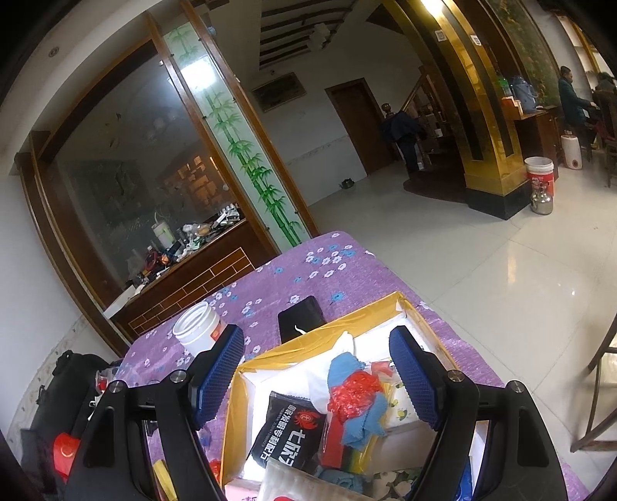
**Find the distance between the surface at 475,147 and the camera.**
139 centimetres.

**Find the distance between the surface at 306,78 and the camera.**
358 centimetres.

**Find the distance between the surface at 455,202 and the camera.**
204 centimetres.

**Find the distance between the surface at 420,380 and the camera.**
8 centimetres.

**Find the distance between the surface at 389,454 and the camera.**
15 centimetres.

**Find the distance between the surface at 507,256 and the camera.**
116 centimetres.

